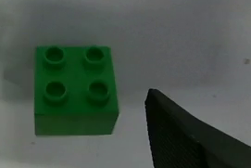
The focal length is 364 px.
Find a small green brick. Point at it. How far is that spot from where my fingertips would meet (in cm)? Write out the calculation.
Where the fingertips would meet: pixel (65, 94), depth ≈ 14.9 cm
Small green brick: pixel (76, 89), depth ≈ 13.7 cm
Ahead = object depth − fingertip depth = 13.7 − 14.9 = -1.2 cm
Right of the fingertips ≈ 0.4 cm
Down from the fingertips ≈ -0.3 cm
Total distance = √(ahead² + right² + down²) = √((-1.2)² + 0.4² + (-0.3)²) = 1.3 cm
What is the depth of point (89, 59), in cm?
14.6
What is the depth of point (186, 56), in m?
0.16
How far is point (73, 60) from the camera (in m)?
0.15
